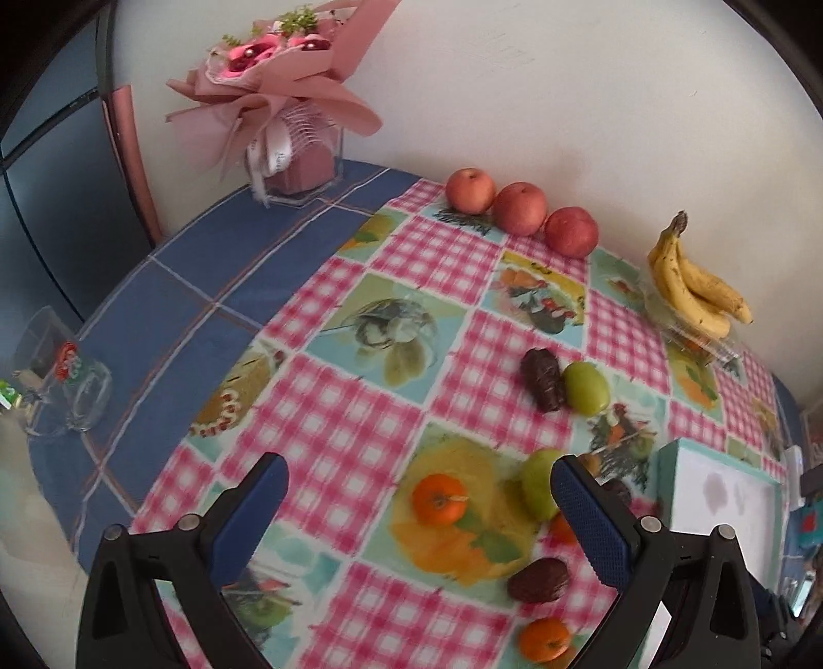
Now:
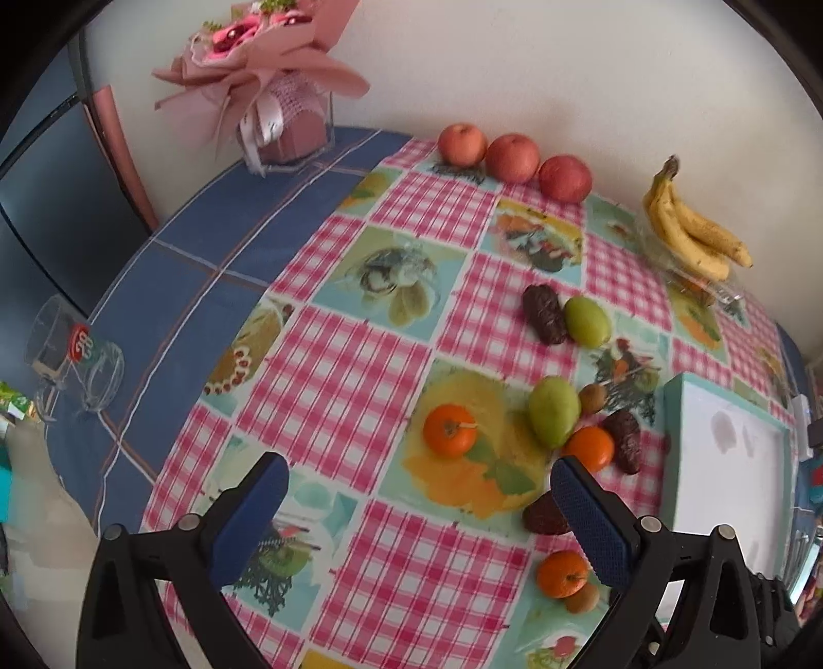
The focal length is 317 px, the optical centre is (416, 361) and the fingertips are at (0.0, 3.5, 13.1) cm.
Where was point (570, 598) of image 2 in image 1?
[551, 662]
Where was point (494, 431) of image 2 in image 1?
[484, 500]
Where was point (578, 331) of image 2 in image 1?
[576, 398]
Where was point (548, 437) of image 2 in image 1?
[538, 508]
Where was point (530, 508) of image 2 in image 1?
[516, 576]
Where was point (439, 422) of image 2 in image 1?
[429, 492]
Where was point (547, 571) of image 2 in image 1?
[529, 637]
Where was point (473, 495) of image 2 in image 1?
[459, 563]
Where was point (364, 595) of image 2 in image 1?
[344, 651]
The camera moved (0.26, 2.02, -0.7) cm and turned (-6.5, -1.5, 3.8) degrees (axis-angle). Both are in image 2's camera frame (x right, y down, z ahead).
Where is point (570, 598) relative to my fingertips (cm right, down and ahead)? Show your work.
In image 1: (551, 662)
Lens distortion: too large to triangulate
Depth by eye ≈ 15.2 cm
Right of the camera ≈ 10.5 cm
Down from the camera ≈ 16.2 cm
From the fingertips = (right, down, depth) - fingertips = (10.5, 16.2, 15.2) - (0.0, 3.5, 13.1) = (10.5, 12.7, 2.1) cm
Would closing now pinch that exact spot? no
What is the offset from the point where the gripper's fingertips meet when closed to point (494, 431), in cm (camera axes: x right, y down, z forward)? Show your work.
In image 1: (484, 500)
Lens distortion: too large to triangulate
Depth by eye ≈ 22.2 cm
Right of the camera ≈ 5.7 cm
Down from the camera ≈ 5.1 cm
From the fingertips = (right, down, depth) - fingertips = (5.7, 5.1, 22.2) - (0.0, 3.5, 13.1) = (5.7, 1.6, 9.1) cm
Would closing now pinch that exact spot? no
